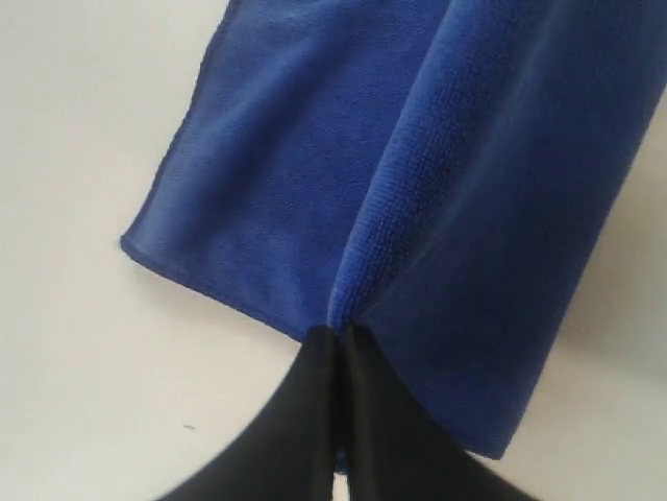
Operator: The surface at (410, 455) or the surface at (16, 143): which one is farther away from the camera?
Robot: surface at (16, 143)
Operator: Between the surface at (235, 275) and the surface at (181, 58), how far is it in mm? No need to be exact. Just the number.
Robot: 139
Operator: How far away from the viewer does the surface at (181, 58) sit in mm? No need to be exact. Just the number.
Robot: 305
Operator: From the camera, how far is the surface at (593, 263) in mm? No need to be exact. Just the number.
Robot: 218
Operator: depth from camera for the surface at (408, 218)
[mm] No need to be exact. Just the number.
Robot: 120
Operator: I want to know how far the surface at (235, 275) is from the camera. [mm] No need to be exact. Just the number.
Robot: 255
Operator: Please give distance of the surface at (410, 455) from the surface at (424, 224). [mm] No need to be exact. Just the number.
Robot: 64
